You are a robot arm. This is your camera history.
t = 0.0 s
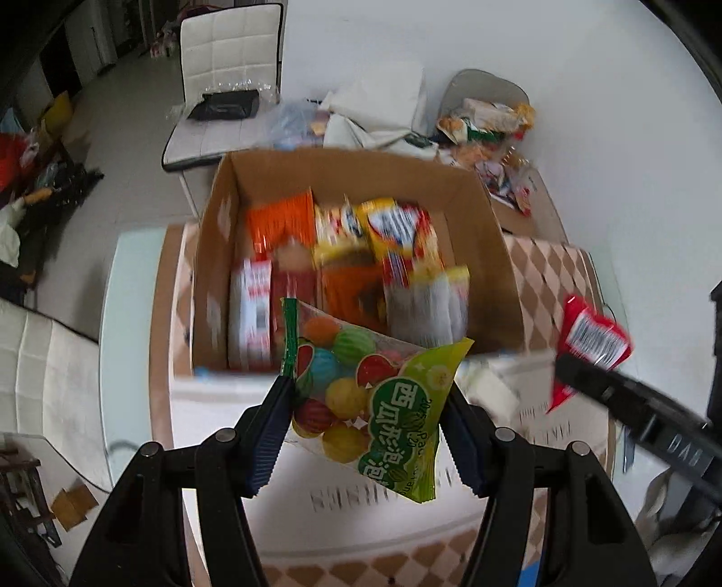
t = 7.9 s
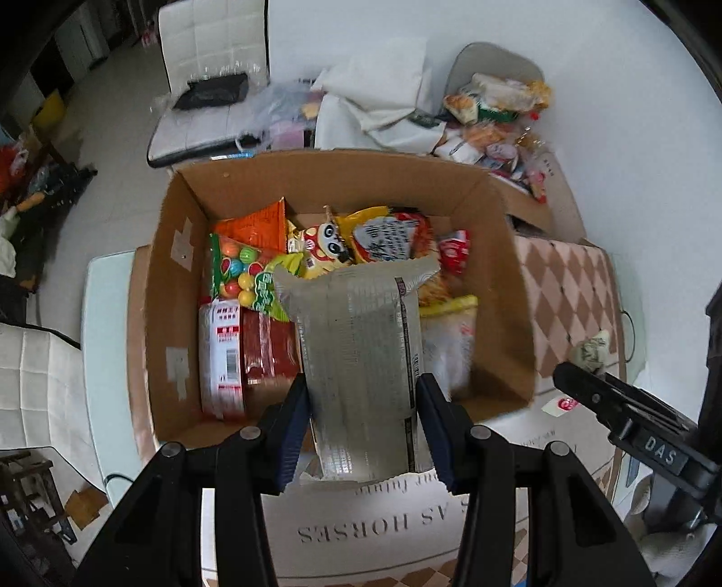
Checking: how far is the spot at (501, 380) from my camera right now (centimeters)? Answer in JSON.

{"value_cm": 25}

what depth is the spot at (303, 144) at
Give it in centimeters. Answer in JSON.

{"value_cm": 64}

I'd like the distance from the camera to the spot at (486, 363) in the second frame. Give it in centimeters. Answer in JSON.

{"value_cm": 28}

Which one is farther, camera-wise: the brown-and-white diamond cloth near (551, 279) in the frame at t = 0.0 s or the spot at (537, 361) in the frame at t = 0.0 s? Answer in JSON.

{"value": "brown-and-white diamond cloth near (551, 279) in the frame at t = 0.0 s"}

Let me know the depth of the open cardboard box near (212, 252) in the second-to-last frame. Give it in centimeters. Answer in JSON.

{"value_cm": 25}

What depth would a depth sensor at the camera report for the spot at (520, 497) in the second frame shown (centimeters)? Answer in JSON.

{"value_cm": 26}

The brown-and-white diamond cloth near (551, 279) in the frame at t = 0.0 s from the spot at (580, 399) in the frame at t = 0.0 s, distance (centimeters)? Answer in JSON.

{"value_cm": 24}

